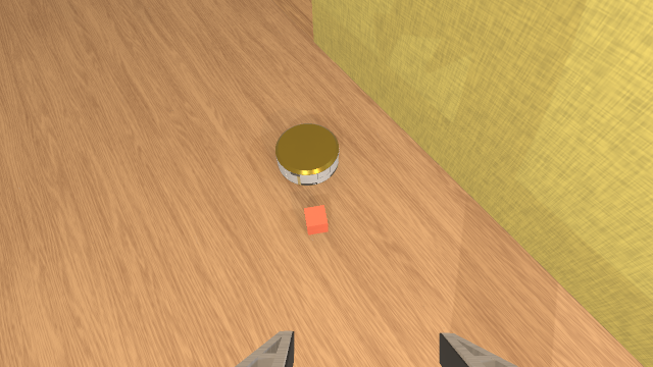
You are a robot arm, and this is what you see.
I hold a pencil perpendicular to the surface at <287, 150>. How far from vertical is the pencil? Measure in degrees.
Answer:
0°
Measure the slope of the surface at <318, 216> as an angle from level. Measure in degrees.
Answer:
0°
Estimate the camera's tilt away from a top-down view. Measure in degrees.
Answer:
31°
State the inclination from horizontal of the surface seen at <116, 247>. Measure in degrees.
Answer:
0°
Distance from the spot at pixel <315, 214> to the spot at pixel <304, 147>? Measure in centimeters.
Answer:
9.6 cm
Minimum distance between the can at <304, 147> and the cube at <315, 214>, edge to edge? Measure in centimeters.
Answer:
4.3 cm
